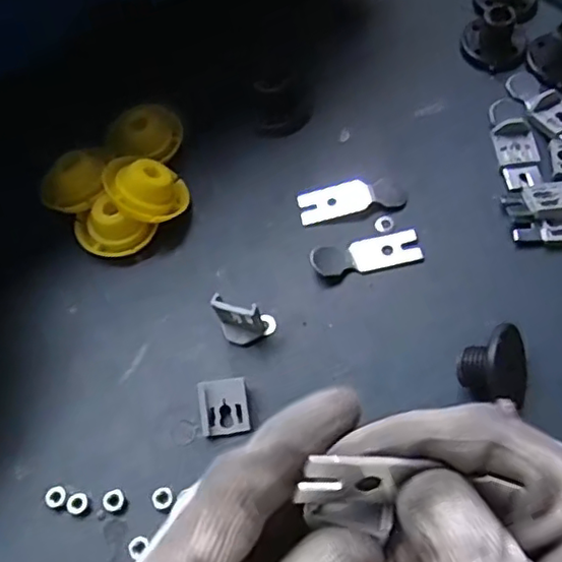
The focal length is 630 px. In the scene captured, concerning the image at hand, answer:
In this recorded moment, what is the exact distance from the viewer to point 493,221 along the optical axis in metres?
0.367

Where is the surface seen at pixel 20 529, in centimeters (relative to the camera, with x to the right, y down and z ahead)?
(-12.8, 12.2, 31.1)

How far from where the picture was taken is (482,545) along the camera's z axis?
15.6 cm

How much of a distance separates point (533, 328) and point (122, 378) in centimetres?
22.6

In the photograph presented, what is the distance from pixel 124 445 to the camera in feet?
1.070

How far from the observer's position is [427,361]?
333 mm

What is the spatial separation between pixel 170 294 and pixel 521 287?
0.200m

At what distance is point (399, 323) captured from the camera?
1.130 feet

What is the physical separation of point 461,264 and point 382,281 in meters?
0.046

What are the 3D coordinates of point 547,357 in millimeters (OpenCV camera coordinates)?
(142, 41, 332)

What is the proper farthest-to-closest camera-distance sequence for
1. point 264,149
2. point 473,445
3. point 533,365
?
point 264,149
point 533,365
point 473,445

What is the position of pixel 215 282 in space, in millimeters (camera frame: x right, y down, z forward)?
(-37, 1, 366)

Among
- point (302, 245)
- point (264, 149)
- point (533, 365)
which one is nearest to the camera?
point (533, 365)

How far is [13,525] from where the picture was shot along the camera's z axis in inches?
12.34

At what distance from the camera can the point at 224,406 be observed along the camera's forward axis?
325 mm

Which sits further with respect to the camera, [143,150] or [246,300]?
[143,150]

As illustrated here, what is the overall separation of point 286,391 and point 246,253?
88mm

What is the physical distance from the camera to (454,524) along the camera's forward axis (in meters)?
0.156

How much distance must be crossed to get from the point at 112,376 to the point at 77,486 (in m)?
0.059

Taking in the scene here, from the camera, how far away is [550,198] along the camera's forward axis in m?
0.362

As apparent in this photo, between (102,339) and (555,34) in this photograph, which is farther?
(555,34)

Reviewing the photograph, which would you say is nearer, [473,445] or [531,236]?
[473,445]

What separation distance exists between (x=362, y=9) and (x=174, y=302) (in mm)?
254
